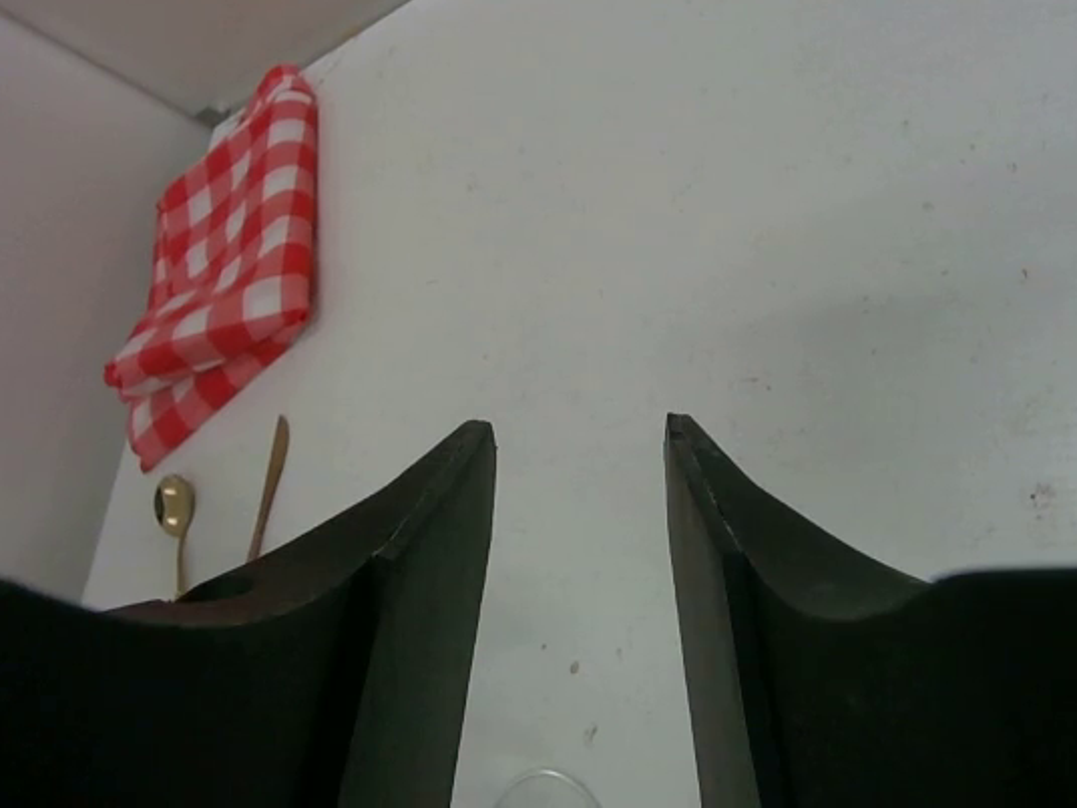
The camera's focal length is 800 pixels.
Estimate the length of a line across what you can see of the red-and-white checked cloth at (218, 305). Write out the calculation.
Actual size ~ 33.5 cm
Opposite edges: (172, 448), (295, 69)
Size in pixels = sqrt((295 - 172)**2 + (448 - 69)**2) = 398 px
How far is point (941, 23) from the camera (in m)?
0.338
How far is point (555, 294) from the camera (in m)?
0.426
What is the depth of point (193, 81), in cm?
81.0
